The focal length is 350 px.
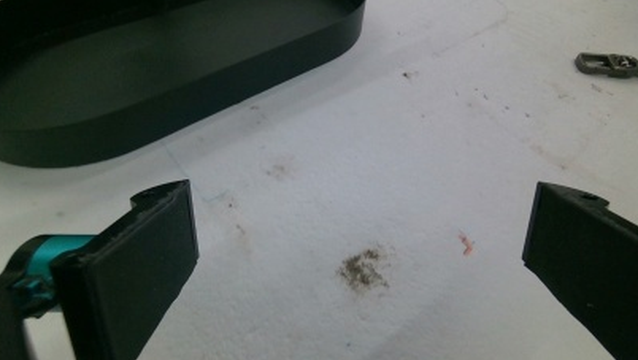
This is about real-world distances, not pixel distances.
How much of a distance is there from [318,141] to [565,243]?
0.154m

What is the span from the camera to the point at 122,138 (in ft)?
0.640

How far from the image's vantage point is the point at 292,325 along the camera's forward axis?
0.499ft

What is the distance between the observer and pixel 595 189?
7.99 inches

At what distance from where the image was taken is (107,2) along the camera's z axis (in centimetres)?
27.6

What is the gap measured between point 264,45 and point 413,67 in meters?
0.119

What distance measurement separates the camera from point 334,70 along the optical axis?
0.260 metres

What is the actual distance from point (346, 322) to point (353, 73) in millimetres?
178

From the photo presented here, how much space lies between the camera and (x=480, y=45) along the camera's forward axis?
29.1 centimetres

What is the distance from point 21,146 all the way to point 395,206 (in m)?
0.200

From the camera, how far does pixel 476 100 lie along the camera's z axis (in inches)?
9.70

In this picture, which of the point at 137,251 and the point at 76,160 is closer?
the point at 137,251

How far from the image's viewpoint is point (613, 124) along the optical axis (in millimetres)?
238

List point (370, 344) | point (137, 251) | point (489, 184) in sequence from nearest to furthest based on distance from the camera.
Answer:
point (137, 251) < point (370, 344) < point (489, 184)

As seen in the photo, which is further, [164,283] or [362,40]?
[362,40]

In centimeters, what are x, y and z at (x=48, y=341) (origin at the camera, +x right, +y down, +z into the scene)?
(-10.6, 6.3, 13.7)

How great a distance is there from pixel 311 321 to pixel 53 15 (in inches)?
11.47

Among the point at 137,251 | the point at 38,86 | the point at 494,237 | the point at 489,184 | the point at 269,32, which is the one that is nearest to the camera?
the point at 137,251

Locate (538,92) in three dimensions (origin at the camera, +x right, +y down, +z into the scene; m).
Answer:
(0.167, -0.066, 0.255)

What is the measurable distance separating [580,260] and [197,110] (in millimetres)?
203

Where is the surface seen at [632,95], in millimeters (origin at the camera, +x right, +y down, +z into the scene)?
(243, -65, 259)

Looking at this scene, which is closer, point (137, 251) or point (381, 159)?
point (137, 251)

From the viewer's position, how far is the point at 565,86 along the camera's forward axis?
26.2 cm
